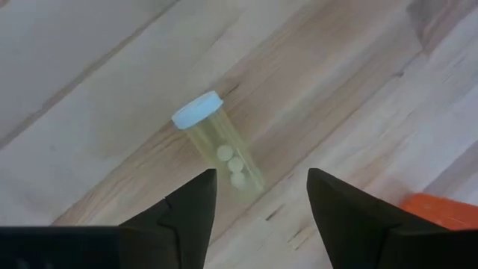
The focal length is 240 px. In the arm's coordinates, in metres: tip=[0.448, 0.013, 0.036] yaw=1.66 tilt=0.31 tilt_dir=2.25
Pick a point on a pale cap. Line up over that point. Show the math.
Pale cap: at (197, 110)
Going straight down, the gripper lands at: (239, 152)
Gap right in the image ≈ -0.027 m
Gap up in the image ≈ 0.028 m
Image right, in the arm's axes = (cos(yaw), sin(yaw)) = (cos(1.66), sin(1.66)) = (-0.089, 0.996)
Image up, in the arm's axes = (-sin(yaw), cos(yaw)) = (-0.996, -0.089)
Move = gap right · image right + gap up · image up = -0.027 · (-0.089, 0.996) + 0.028 · (-0.996, -0.089) = (-0.025, -0.029) m
Goal = tip + move = (0.448, 0.013) + (-0.025, -0.029) = (0.423, -0.016) m
Distance to move = √((-0.025)² + (-0.029)²) = 0.038 m
Lined up before moving (within 0.02 m)? 0.038 ≥ 0.02, so no
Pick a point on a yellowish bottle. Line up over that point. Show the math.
Yellowish bottle: at (222, 152)
Going straight down, the gripper lands at: (239, 152)
Gap right in the image ≈ -0.010 m
Gap up in the image ≈ 0.001 m
Image right, in the arm's axes = (cos(yaw), sin(yaw)) = (cos(1.66), sin(1.66)) = (-0.089, 0.996)
Image up, in the arm's axes = (-sin(yaw), cos(yaw)) = (-0.996, -0.089)
Move = gap right · image right + gap up · image up = -0.010 · (-0.089, 0.996) + 0.001 · (-0.996, -0.089) = (0.000, -0.010) m
Goal = tip + move = (0.448, 0.013) + (0.000, -0.010) = (0.448, 0.003) m
Distance to move = √(0.000² + (-0.010)²) = 0.010 m
Lined up before moving (within 0.02 m)? 0.010 < 0.02, so yes
